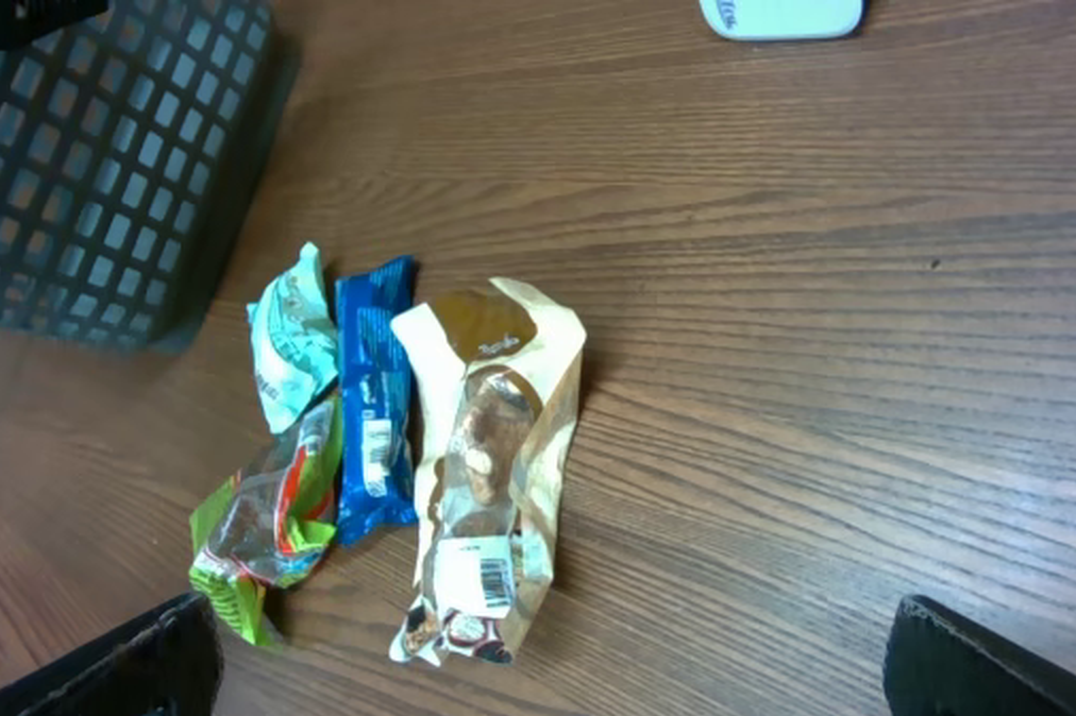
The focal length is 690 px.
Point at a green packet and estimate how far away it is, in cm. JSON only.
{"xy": [264, 530], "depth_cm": 42.0}
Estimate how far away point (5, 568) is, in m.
0.70
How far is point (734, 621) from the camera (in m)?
0.31
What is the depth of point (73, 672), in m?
0.07
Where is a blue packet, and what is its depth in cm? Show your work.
Pixel: (373, 294)
Edge pixels: (374, 271), (376, 523)
Span in the image = √((376 − 374)² + (523 − 271)²) = 252 px
True span ≈ 16.9 cm
Distance = focal length × true span ÷ span in the image = 690 × 16.9 ÷ 252 = 46.3 cm
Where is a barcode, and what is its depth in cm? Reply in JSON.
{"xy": [492, 566], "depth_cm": 33.2}
